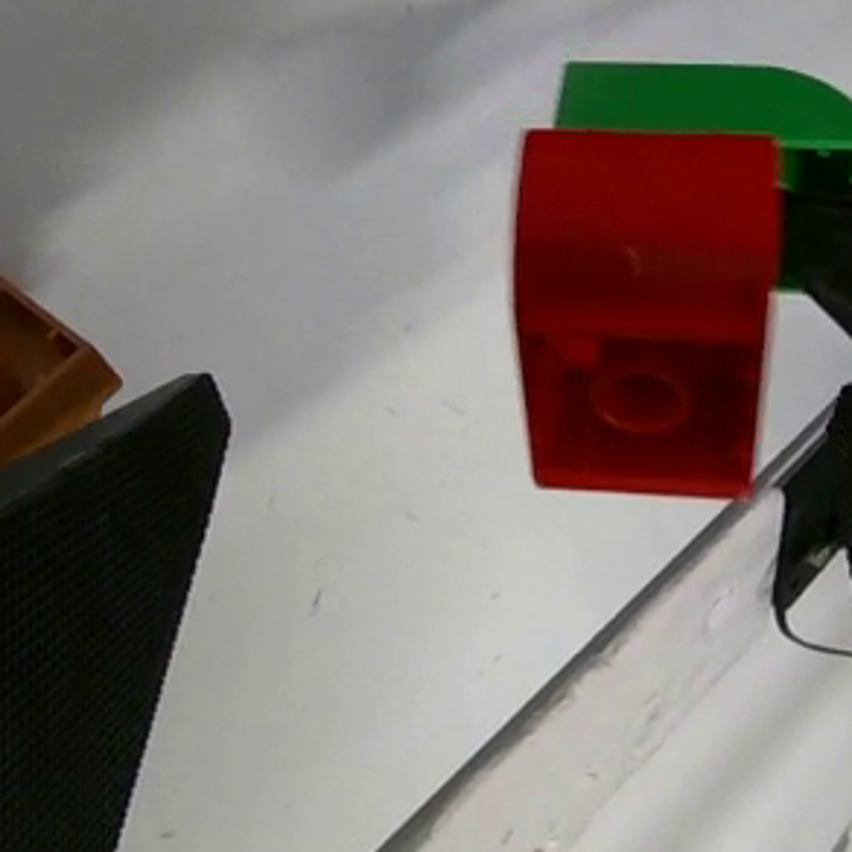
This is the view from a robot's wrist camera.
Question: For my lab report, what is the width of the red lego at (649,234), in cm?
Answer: 3.1 centimeters

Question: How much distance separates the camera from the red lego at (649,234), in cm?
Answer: 13.6 centimeters

